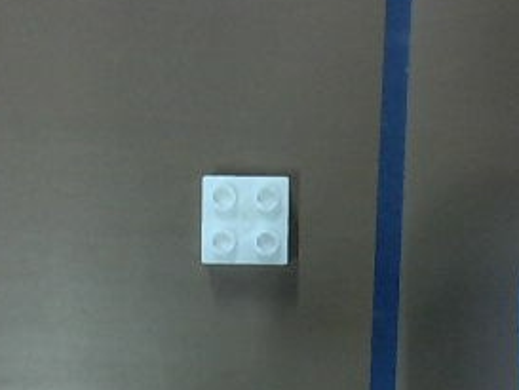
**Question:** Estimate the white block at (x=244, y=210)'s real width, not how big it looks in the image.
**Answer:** 3.2cm

